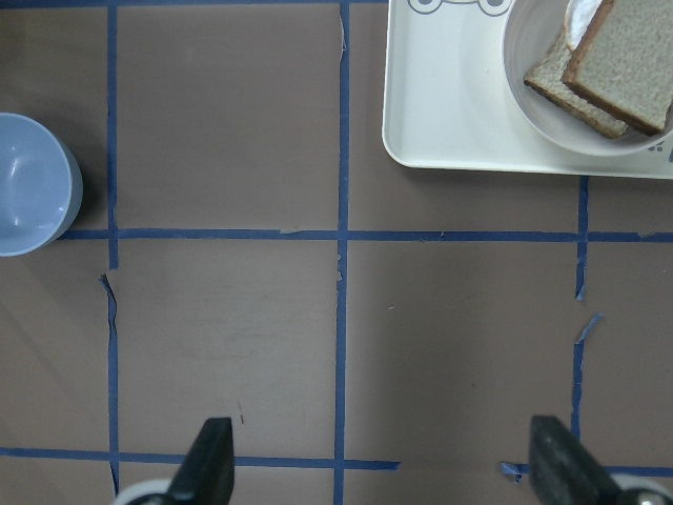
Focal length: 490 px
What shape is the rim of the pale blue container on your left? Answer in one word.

Round

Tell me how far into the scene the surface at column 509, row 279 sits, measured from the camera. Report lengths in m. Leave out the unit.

0.487

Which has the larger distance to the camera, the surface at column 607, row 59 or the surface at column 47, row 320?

surface at column 47, row 320

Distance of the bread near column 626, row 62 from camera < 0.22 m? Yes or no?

No.

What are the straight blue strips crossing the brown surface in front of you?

Strips of blue tape

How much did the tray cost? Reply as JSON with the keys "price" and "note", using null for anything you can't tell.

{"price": null, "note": "The photo doesn't show what the tray cost."}

